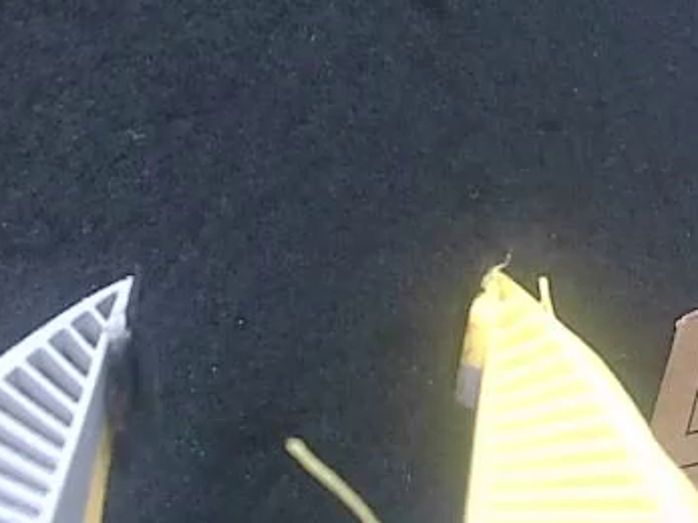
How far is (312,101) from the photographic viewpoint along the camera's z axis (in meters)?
0.248

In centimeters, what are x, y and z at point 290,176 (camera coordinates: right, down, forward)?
(-1.5, -2.2, 23.7)

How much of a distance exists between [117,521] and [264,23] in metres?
0.136

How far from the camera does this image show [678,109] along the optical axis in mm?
303

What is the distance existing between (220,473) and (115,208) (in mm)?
66

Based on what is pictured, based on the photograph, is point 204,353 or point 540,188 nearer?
point 204,353

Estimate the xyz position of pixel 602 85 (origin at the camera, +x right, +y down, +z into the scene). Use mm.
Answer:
(79, -55, 294)

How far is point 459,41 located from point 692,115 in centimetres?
8.3

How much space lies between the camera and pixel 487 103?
0.273 meters

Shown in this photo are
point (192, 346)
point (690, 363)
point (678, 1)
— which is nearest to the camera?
point (192, 346)

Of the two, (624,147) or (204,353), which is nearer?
(204,353)

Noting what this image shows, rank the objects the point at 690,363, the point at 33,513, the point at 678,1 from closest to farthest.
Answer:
1. the point at 33,513
2. the point at 690,363
3. the point at 678,1

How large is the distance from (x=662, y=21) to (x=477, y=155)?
9.9 centimetres

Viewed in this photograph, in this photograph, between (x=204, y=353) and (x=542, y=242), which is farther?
(x=542, y=242)

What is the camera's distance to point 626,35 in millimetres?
306

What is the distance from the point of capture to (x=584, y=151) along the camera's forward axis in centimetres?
28.1

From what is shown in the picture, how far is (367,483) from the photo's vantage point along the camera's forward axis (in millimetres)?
219

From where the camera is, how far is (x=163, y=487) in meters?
0.199

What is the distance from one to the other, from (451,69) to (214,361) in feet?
0.383

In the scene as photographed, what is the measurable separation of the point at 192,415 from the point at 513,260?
0.330 ft

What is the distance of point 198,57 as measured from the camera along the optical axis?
238 mm

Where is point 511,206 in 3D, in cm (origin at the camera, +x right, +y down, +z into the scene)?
(4.5, -1.6, 26.3)

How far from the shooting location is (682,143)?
0.978 ft
